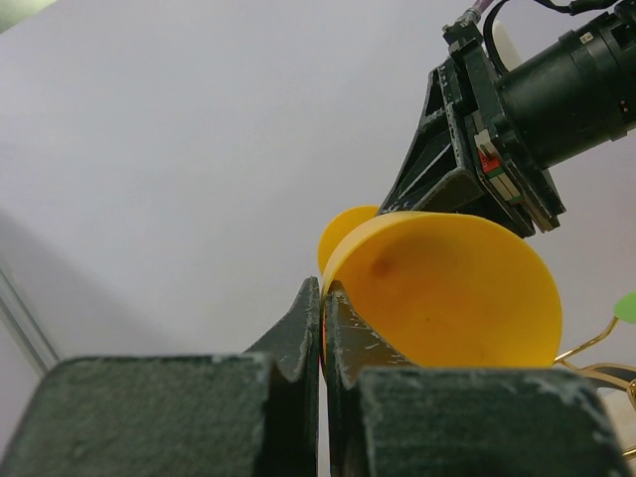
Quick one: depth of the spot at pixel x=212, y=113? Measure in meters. 0.583 meters
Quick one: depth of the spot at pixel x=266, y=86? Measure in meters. 0.580 meters
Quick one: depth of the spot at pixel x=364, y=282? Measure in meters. 0.175 meters
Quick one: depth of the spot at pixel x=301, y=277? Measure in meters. 0.611 meters
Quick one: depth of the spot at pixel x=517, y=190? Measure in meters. 0.192 meters
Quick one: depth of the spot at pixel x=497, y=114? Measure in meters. 0.183 meters
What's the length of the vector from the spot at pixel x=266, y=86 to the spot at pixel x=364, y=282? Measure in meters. 0.486 meters
